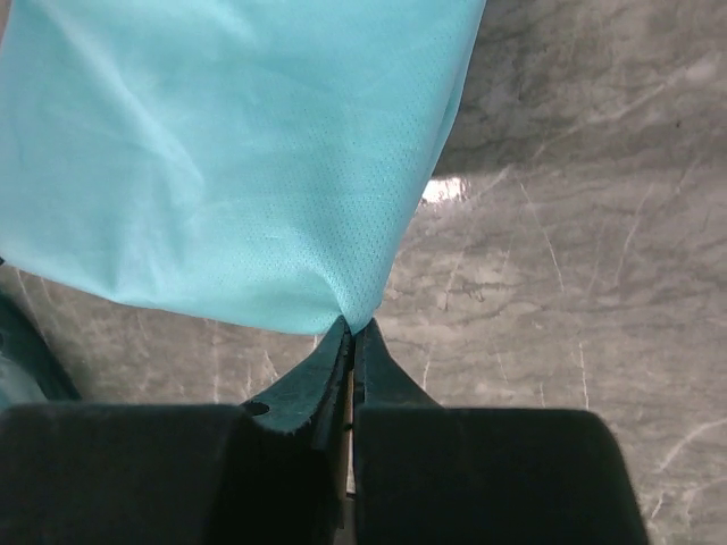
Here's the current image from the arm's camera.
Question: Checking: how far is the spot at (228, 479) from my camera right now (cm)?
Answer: Its depth is about 3 centimeters.

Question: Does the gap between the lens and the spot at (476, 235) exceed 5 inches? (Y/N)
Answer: Y.

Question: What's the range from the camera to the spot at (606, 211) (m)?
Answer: 0.19 meters, roughly.

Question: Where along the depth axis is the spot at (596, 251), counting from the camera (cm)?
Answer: Somewhere near 20 centimeters.

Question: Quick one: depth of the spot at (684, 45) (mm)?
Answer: About 158 millimeters.

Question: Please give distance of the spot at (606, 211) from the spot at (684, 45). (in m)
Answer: ~0.07 meters

